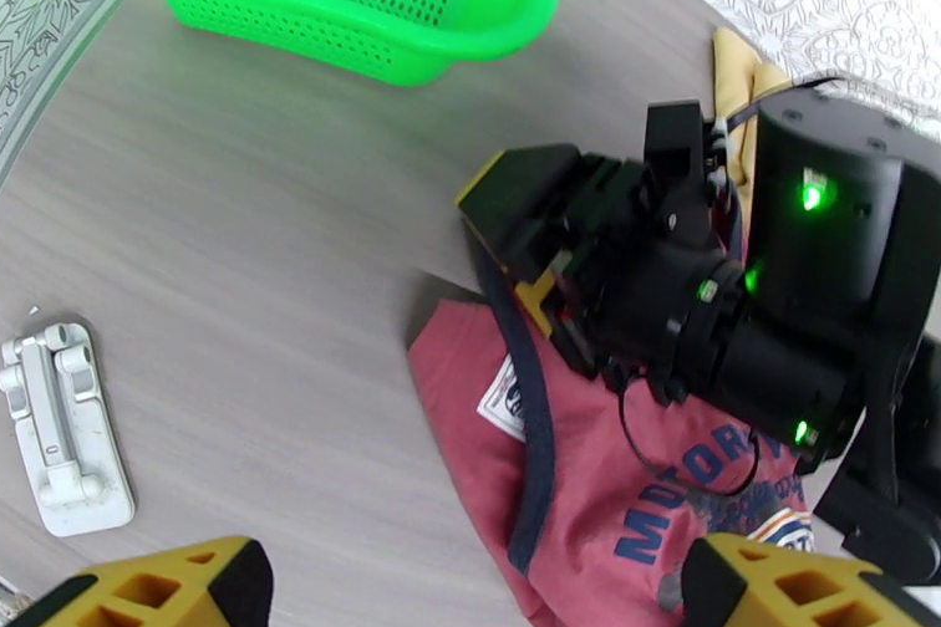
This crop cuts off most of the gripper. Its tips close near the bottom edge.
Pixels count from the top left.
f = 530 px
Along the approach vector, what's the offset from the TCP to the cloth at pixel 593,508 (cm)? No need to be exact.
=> Around 14 cm forward.
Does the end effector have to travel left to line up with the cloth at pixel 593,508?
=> no
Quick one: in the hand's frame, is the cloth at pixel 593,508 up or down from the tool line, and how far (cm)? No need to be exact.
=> Move the gripper 14 cm down.
